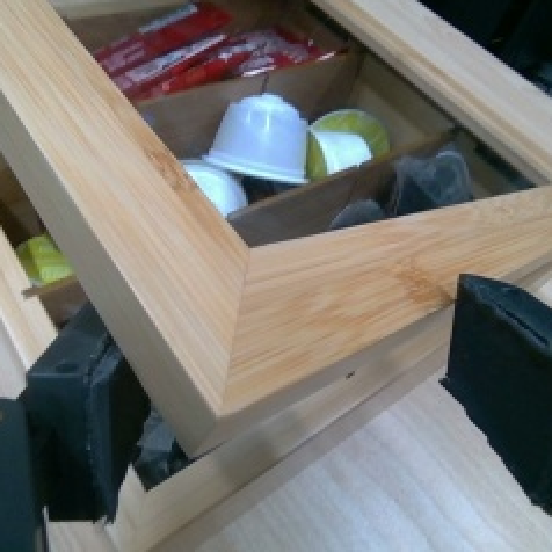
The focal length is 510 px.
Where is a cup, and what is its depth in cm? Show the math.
Position in the image: (260, 138)
Edge pixels: (220, 127), (304, 143)
Span in pixels = sqrt((304 - 220)**2 + (143 - 127)**2) = 86 px
Real span ~ 3.9 cm
Distance from the camera = focal length * real span / span in pixels = 510 * 3.9 / 86 = 23.1 cm
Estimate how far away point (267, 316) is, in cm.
8.2
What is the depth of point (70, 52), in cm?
11.4
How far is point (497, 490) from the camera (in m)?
0.22
